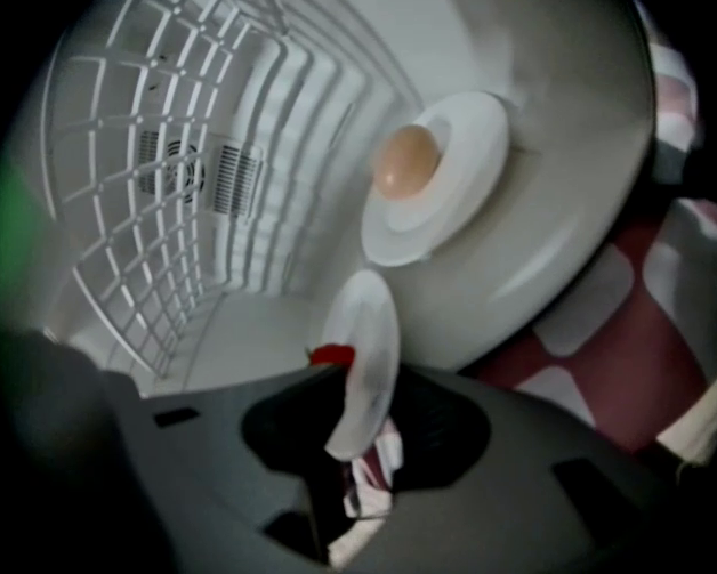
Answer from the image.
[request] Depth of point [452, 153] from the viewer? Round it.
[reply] 3 in from the camera.
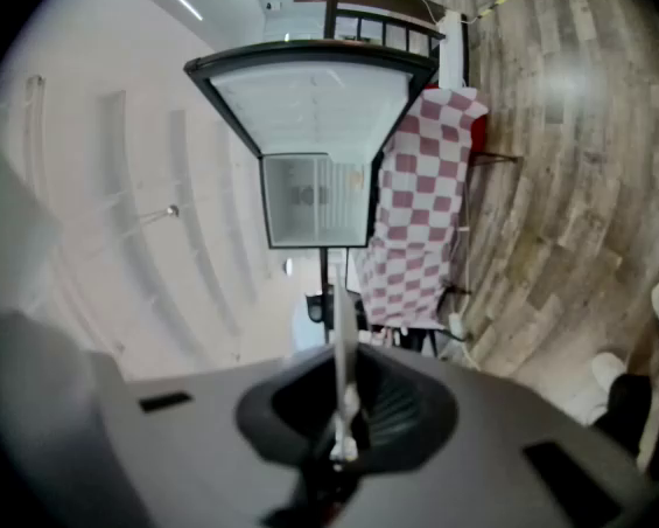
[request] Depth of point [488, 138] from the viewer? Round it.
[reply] 25 in from the camera.
